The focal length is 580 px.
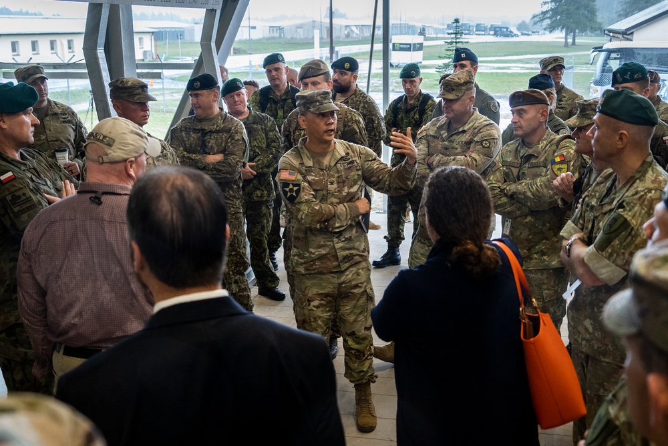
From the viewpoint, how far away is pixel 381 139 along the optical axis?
18.9ft

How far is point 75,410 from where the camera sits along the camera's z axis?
1153 millimetres

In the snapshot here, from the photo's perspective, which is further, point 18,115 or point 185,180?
point 18,115

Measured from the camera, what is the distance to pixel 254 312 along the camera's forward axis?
4801 millimetres

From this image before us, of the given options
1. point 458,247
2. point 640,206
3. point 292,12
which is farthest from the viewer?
point 292,12

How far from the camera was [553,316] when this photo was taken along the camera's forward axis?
3553 mm

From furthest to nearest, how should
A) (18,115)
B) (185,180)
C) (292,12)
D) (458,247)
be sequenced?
(292,12), (18,115), (458,247), (185,180)

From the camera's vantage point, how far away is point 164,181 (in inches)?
51.8

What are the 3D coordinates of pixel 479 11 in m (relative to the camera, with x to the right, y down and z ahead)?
(2.14, -3.10, 8.43)

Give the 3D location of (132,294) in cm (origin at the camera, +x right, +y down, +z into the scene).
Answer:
(-71, 25, 202)

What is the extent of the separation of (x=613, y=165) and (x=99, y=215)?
2.04 meters

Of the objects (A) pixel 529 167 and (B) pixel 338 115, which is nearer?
(A) pixel 529 167

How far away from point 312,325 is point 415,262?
1.01 meters

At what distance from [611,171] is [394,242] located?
3340 millimetres

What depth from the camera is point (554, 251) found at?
3.46m

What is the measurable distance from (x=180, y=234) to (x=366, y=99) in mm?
4686

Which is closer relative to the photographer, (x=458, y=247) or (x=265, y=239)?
(x=458, y=247)

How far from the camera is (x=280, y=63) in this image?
603cm

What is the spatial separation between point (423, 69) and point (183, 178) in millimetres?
7385

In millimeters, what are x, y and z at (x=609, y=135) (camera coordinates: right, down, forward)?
(1133, -358, 2369)

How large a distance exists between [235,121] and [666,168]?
3.02m

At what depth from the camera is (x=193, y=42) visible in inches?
275

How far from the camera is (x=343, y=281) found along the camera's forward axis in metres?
3.34
